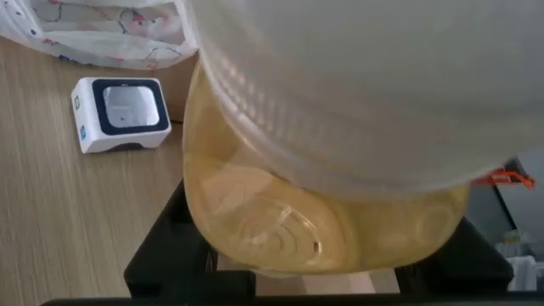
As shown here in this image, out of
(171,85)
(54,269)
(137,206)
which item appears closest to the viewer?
(54,269)

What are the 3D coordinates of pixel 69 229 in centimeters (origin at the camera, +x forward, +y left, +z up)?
(34.2, 25.0, -9.8)

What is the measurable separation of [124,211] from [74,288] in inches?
4.14

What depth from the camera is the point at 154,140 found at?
42.7 cm

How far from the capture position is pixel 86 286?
1.095 ft

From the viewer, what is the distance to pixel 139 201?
16.17 inches

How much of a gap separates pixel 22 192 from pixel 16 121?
92mm

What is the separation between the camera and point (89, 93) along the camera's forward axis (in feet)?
1.187

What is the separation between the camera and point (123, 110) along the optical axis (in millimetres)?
384

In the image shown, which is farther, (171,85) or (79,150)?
(171,85)

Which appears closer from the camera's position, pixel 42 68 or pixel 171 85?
pixel 42 68

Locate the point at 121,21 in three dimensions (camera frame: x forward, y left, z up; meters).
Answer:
(0.488, 0.263, 0.228)

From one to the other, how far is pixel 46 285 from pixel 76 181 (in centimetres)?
12.4

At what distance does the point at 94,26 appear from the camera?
1.489 ft

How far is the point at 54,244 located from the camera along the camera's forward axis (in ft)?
1.074

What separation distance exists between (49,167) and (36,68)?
145 mm

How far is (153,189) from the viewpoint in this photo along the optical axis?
0.430m

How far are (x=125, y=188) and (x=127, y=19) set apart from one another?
1.009 feet

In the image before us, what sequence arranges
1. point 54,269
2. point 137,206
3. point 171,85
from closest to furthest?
point 54,269 → point 137,206 → point 171,85

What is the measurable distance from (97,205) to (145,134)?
0.114 meters

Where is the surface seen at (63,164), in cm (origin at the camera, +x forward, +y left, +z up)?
(36.1, 27.2, -1.8)

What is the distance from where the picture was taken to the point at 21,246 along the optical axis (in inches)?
12.14
